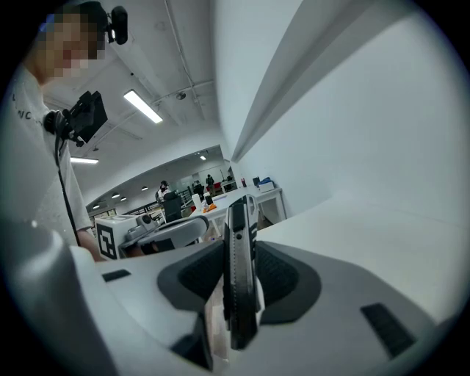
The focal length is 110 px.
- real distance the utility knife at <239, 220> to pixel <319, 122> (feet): 2.0
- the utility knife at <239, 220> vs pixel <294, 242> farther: pixel <294, 242>
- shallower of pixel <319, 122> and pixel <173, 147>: pixel <319, 122>
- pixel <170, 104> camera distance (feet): 7.4
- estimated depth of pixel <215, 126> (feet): 11.4
